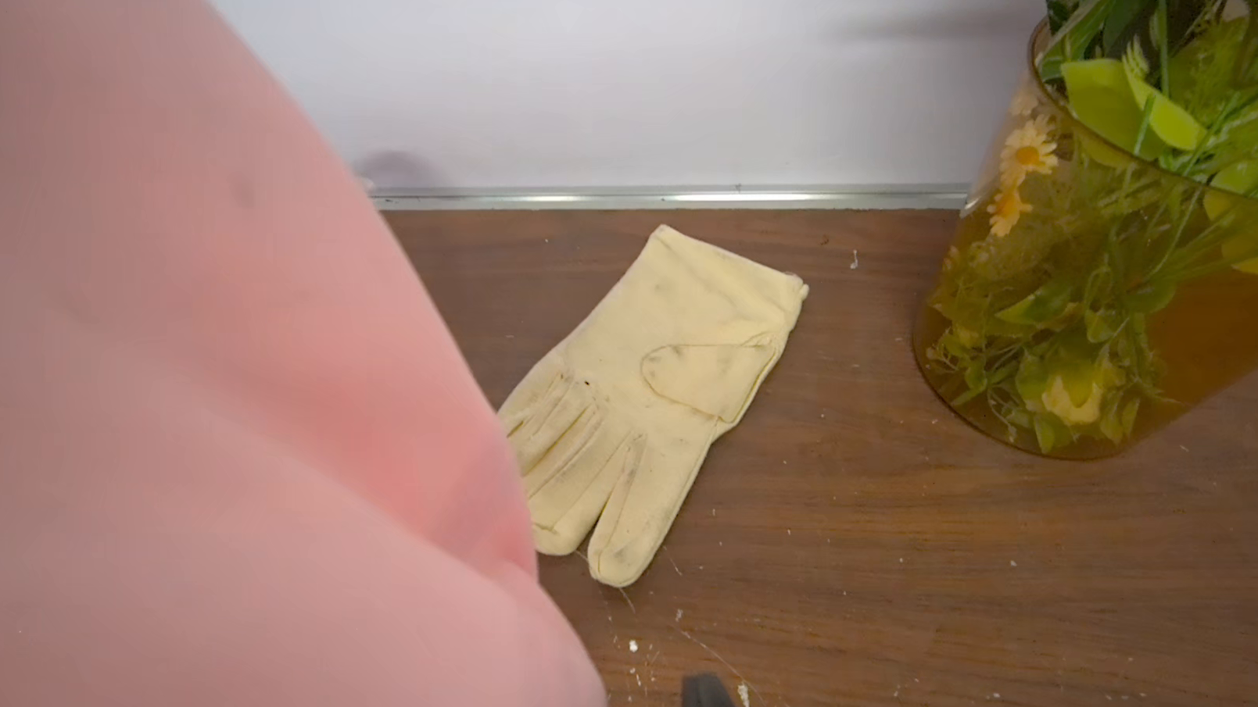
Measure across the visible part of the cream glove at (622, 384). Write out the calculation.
Real size ≈ 12.4 cm
Endpoints: (559, 345), (712, 441)
Size in pixels = √((712 − 559)² + (441 − 345)²) = 181 px
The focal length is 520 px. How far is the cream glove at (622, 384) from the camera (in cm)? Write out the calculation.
Depth = focal length × real size ÷ size in pixels = 520 × 12.4 ÷ 181 = 35.6 cm
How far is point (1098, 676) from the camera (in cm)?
25.3
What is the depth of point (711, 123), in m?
0.414
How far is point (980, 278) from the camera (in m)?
0.277
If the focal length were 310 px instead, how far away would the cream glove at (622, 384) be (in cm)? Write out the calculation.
Depth = focal length × real size ÷ size in pixels = 310 × 12.4 ÷ 181 = 21.2 cm
